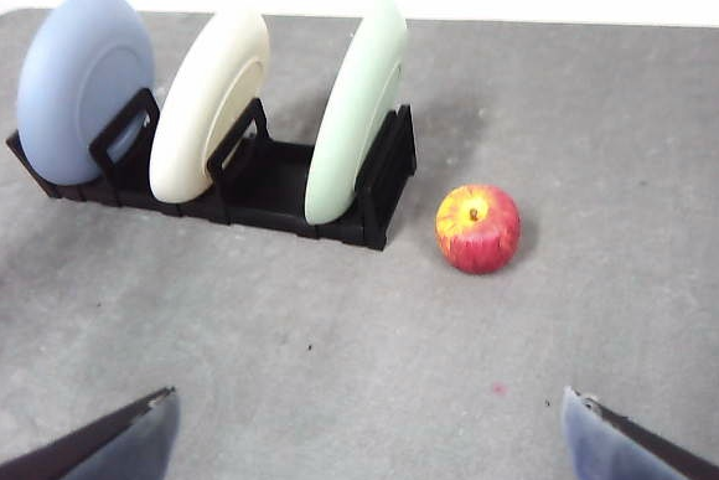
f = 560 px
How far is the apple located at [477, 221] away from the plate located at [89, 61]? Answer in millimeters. 366
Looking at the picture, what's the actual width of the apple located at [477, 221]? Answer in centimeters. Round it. 7
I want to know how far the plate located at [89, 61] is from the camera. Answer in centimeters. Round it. 49
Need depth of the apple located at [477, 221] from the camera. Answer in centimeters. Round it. 45
